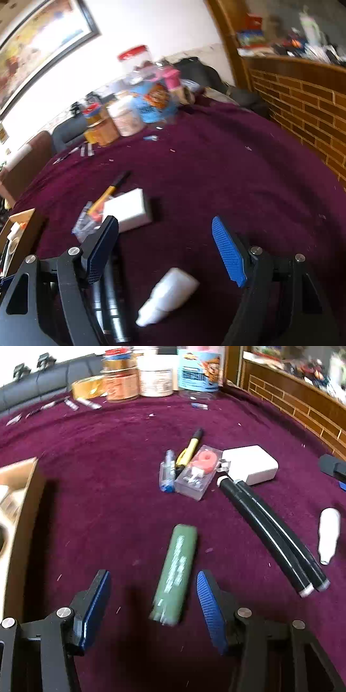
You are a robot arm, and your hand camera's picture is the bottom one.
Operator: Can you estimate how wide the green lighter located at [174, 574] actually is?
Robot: 2.2 centimeters
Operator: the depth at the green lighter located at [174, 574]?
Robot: 14.1 centimeters
